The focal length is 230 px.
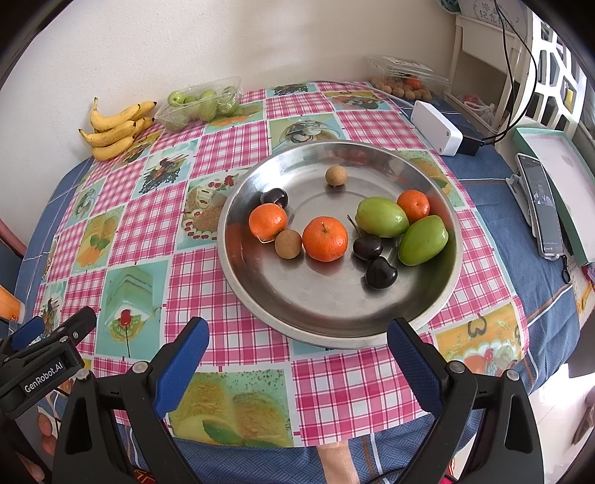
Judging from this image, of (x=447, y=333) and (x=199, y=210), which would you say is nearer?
(x=447, y=333)

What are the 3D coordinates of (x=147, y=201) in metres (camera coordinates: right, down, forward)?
(-0.226, -0.082, 0.287)

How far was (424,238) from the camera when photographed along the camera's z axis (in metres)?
0.18

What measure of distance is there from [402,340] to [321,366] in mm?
95

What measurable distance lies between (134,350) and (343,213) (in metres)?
0.27

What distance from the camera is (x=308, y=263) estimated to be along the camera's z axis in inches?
8.39

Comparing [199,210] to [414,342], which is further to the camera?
[199,210]

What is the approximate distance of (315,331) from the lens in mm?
157

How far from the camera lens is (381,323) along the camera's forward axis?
0.556 ft

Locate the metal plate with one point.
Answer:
[335,317]

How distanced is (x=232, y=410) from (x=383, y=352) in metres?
0.13

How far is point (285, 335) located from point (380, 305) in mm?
88

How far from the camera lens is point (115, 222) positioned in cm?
27.9

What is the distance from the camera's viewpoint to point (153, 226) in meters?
0.26

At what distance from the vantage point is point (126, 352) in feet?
0.59

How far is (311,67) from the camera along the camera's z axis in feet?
1.35

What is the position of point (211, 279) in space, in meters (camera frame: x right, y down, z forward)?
(-0.084, 0.024, 0.215)

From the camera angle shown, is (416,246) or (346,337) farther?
(416,246)
